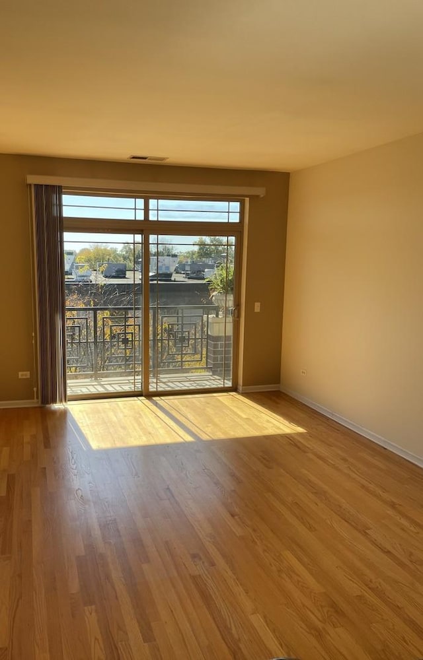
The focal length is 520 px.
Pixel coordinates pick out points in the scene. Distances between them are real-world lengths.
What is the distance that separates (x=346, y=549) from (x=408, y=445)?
5.31 feet

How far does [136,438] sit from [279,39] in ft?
11.6

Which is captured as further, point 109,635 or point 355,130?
point 355,130

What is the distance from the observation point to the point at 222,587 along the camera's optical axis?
8.85 feet

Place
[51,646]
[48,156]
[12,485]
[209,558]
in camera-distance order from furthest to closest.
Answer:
[48,156] > [12,485] > [209,558] > [51,646]

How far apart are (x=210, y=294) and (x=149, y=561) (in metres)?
3.74

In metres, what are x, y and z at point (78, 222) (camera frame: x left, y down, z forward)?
(1.42, -1.16, 5.59)

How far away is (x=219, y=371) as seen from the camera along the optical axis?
6.43 meters

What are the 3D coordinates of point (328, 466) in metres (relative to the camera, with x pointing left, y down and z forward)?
(-0.96, 1.12, 4.27)

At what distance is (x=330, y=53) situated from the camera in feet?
7.87

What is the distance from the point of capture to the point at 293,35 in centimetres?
221

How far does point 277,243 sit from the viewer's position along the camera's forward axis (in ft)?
20.6

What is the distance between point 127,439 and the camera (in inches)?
187

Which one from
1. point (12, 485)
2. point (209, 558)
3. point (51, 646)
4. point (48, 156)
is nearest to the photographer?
point (51, 646)

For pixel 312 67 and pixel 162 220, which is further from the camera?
pixel 162 220

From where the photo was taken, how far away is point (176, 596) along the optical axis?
2615mm

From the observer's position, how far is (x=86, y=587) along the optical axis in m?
2.66

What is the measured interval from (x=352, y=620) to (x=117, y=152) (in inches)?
168

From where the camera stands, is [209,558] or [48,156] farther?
[48,156]

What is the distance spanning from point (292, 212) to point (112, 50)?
157 inches

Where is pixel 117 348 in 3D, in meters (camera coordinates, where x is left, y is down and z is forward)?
(1.07, 0.21, 5.95)

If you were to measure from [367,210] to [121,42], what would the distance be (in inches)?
121

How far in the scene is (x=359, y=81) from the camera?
2.79m
